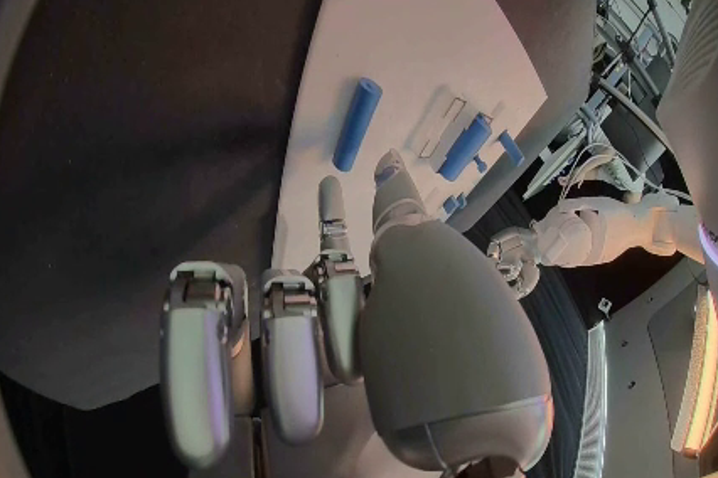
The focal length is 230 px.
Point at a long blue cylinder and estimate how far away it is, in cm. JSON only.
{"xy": [358, 123], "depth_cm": 12.2}
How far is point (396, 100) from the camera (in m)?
0.14
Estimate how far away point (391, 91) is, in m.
0.14
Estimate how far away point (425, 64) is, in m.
0.13
